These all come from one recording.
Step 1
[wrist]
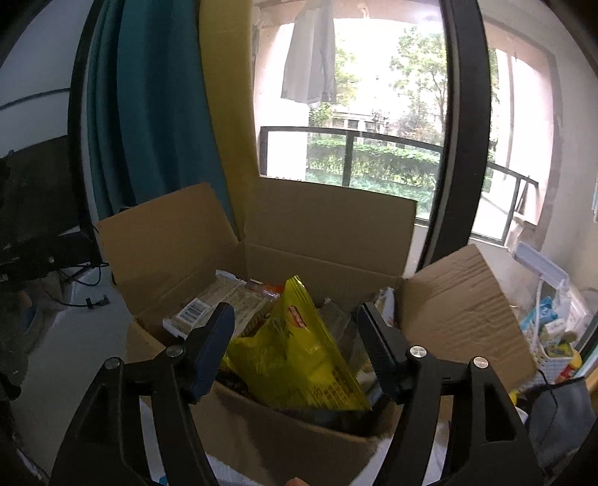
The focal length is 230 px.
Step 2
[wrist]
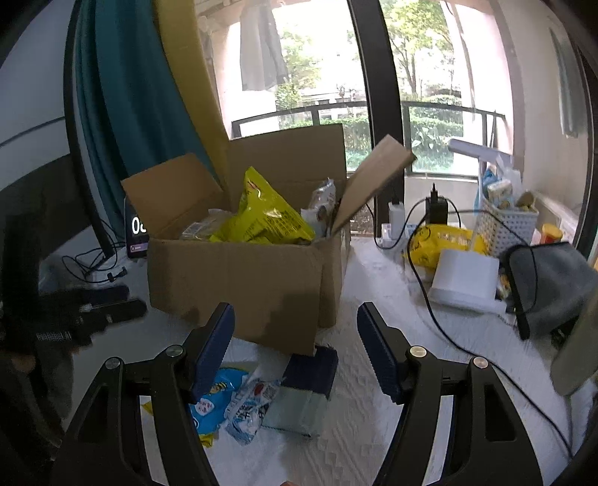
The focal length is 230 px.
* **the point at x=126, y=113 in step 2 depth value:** 16.1 inches.
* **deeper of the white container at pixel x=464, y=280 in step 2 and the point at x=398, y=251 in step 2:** The point at x=398, y=251 in step 2.
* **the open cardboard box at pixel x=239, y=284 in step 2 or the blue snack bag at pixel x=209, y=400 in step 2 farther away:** The open cardboard box.
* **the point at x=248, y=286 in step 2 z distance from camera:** 9.5 inches.
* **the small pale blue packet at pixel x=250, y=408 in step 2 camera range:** 6.6 inches.
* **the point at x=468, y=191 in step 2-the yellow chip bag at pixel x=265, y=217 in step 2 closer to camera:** The yellow chip bag at pixel x=265, y=217 in step 2.
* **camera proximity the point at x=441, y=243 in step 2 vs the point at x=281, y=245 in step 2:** The point at x=281, y=245 in step 2.
